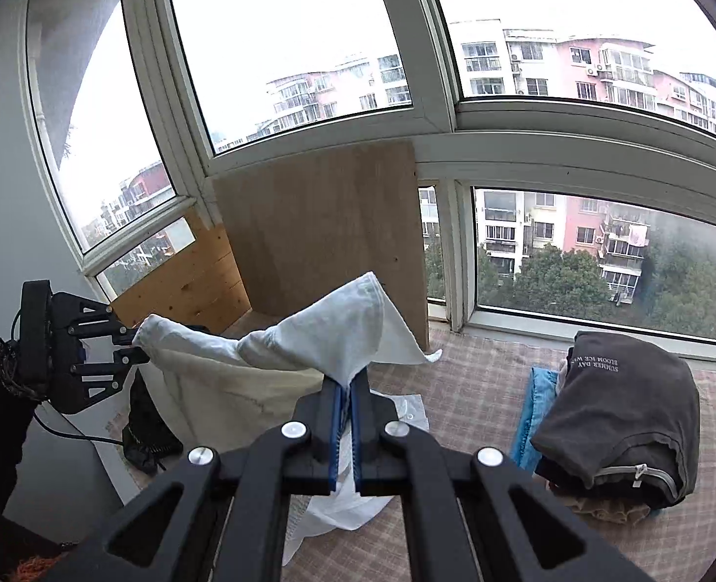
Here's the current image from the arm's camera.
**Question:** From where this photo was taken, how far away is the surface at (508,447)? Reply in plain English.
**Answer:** Roughly 390 millimeters from the viewpoint.

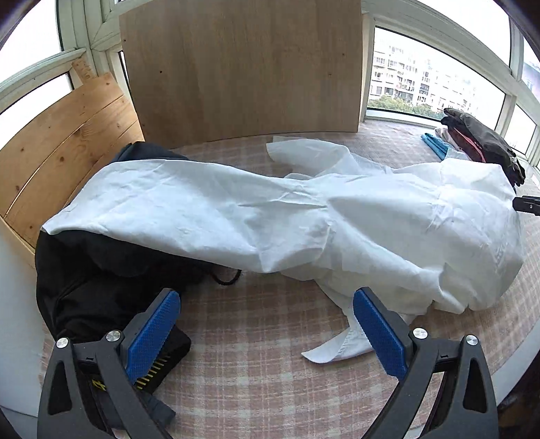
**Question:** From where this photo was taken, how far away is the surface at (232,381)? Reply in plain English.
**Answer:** Roughly 171 millimeters from the viewpoint.

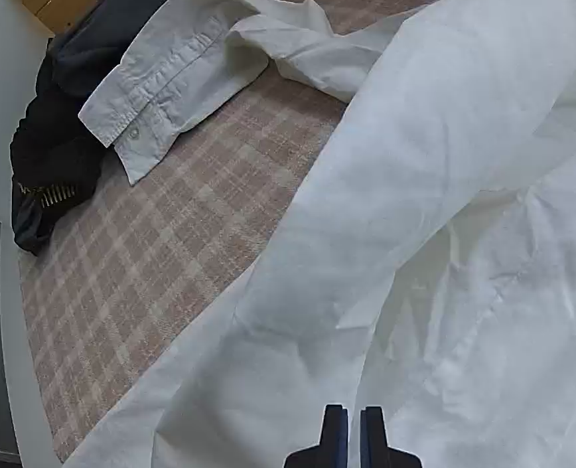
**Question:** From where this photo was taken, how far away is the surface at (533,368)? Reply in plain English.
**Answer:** Roughly 117 millimeters from the viewpoint.

